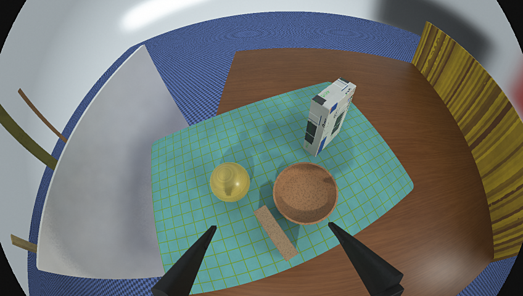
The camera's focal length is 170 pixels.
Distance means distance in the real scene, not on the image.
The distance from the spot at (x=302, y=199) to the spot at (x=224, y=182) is 11.3cm.
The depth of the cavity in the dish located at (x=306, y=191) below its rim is 2.0cm.
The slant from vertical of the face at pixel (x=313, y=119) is 0 degrees.
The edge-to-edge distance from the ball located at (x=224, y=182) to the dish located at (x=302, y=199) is 3.3cm.
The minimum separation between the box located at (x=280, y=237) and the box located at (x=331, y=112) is 11.7cm.
